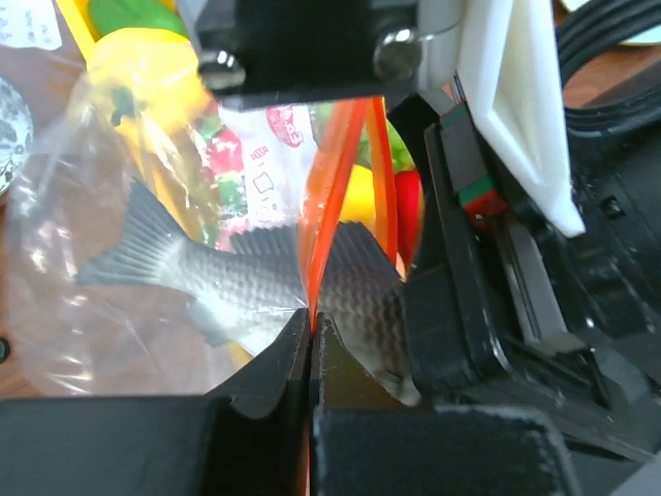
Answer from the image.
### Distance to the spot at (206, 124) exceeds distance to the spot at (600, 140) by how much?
about 27.7 cm

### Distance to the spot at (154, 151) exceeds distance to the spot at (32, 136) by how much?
about 6.2 cm

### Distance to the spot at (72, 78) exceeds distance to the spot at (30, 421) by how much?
about 30.9 cm

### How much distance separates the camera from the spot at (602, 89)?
about 43.2 cm

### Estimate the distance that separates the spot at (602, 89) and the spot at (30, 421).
about 54.2 cm

